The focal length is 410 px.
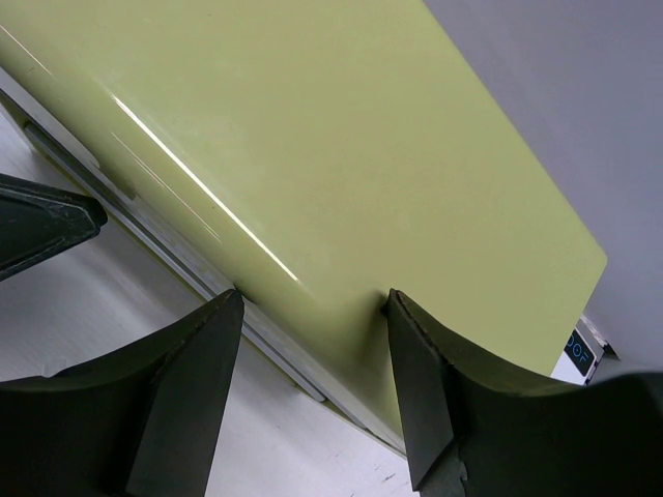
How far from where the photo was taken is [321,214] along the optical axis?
5.72 inches

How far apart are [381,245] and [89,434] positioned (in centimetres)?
11.5

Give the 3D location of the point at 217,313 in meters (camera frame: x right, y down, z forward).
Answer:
(-0.034, 0.017, 0.119)

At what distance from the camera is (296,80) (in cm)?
14.5

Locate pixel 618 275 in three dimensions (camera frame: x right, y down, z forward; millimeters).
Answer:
(322, 24, 450)

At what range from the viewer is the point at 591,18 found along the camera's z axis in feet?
0.986

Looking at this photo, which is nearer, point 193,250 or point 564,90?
point 193,250

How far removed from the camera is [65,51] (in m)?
0.116

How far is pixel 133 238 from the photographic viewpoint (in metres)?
0.294

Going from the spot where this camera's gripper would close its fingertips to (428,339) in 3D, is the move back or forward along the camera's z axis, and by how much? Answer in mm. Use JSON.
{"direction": "back", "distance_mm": 51}

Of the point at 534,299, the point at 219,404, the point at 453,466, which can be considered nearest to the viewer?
the point at 453,466

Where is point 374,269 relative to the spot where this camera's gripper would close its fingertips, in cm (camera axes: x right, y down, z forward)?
(2.2, -1.1, 0.3)

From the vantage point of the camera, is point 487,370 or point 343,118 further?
point 343,118

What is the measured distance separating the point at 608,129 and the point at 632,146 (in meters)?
0.024

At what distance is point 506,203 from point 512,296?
0.042 meters

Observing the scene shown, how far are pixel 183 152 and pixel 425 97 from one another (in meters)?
0.101

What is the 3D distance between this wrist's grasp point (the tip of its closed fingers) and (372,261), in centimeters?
2.6

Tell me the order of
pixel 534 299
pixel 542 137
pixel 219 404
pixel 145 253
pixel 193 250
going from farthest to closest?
pixel 542 137, pixel 145 253, pixel 534 299, pixel 193 250, pixel 219 404

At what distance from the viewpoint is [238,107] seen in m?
0.136

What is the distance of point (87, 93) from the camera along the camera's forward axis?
0.118 meters

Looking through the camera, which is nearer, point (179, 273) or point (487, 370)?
point (487, 370)

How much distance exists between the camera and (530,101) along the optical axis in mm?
378

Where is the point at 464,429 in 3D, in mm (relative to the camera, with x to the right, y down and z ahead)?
(22, 29, 67)

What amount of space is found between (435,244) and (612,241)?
1.195ft

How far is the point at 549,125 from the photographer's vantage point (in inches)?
15.02

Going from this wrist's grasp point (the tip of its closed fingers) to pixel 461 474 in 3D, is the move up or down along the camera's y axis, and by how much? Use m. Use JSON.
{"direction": "down", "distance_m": 0.022}

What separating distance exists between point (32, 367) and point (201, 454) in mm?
237
